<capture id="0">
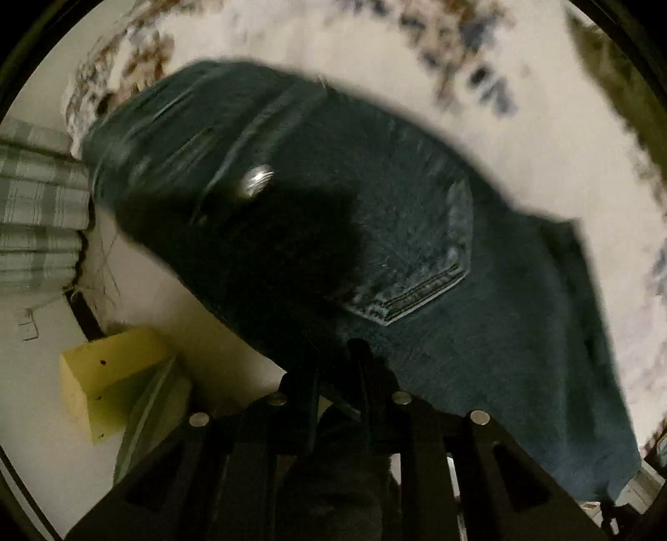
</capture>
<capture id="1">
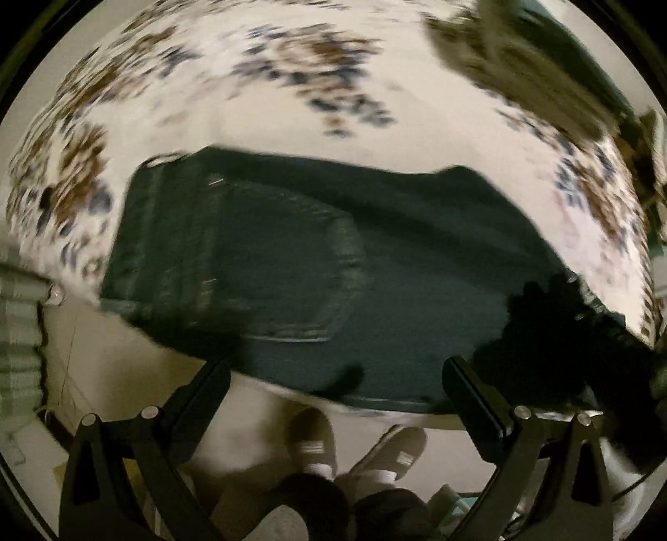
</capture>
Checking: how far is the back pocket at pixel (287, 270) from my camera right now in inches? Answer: about 6.9 in
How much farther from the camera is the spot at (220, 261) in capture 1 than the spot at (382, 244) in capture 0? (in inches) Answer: 1.7 in
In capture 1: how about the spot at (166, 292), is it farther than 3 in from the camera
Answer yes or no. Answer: yes
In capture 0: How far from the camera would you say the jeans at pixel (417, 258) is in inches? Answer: about 4.9 in
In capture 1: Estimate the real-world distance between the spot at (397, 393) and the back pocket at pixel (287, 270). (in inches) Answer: about 5.2 in
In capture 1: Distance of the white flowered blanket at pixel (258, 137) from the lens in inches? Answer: about 7.5 in
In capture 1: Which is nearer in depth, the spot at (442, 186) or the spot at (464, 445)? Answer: the spot at (442, 186)
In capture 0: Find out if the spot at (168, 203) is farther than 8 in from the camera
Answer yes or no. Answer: no
